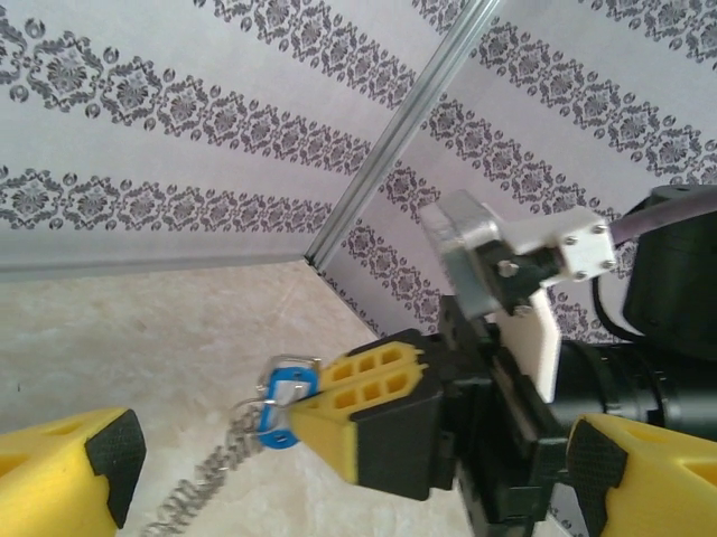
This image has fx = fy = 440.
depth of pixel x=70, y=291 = 0.459 meters
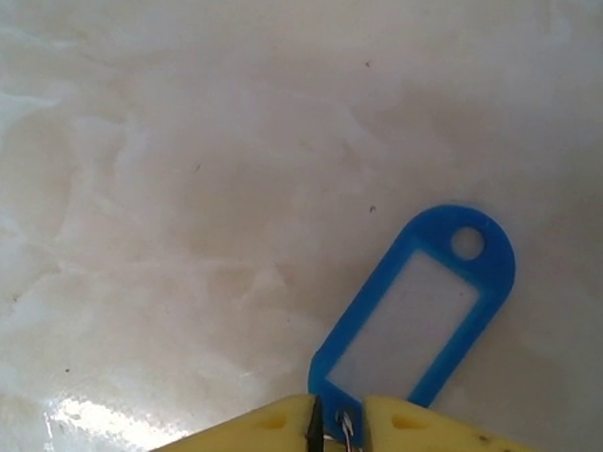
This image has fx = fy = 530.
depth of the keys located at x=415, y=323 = 0.097 meters
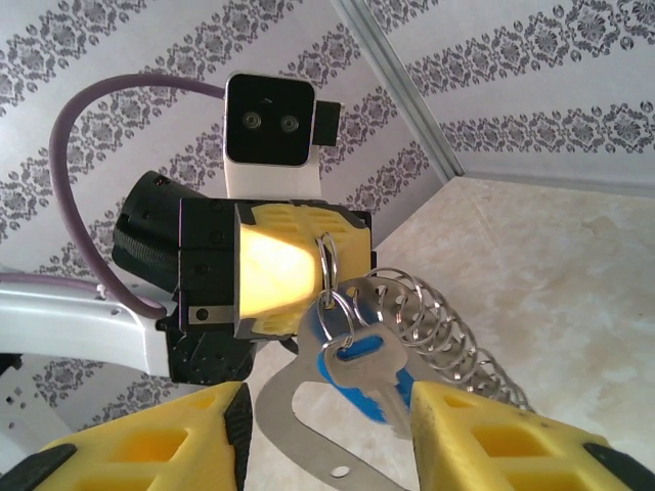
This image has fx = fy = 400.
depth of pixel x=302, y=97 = 0.195 meters
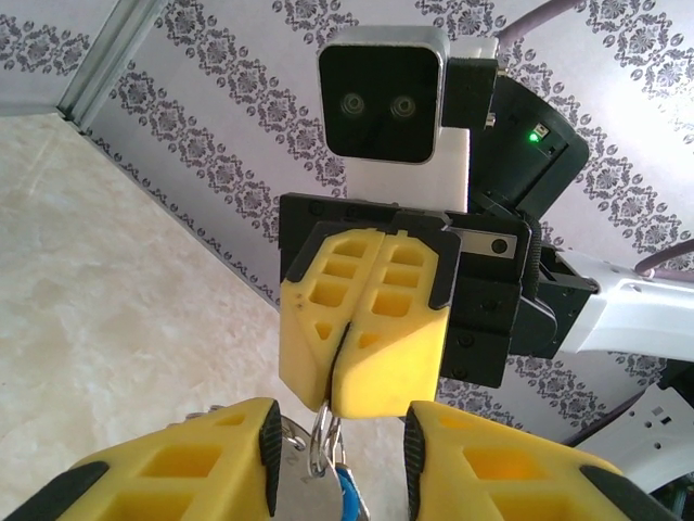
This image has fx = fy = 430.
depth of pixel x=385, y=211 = 0.170 meters
